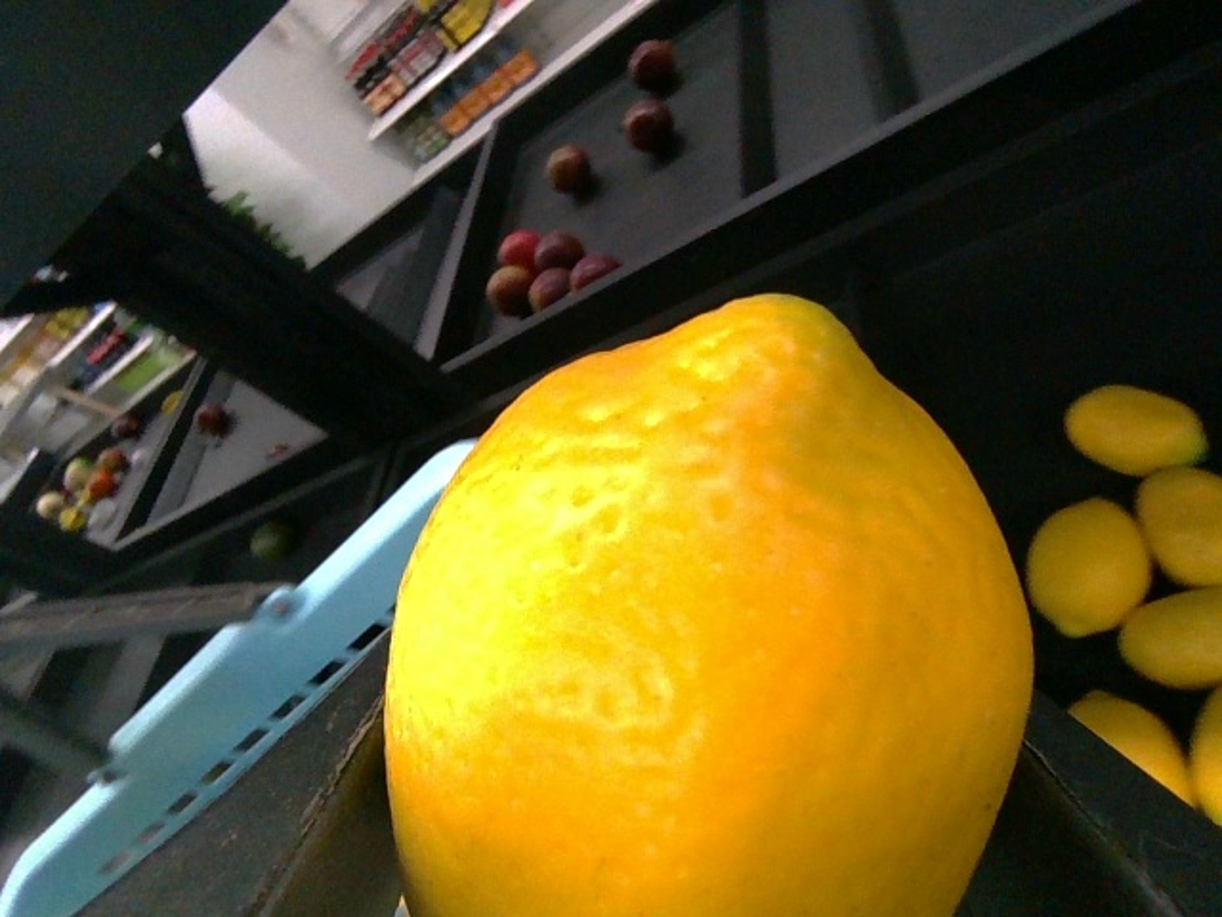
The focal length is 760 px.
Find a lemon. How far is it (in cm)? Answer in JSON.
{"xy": [707, 612], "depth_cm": 5.8}
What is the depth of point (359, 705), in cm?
7.7
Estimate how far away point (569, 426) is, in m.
0.069
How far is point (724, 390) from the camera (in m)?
0.067
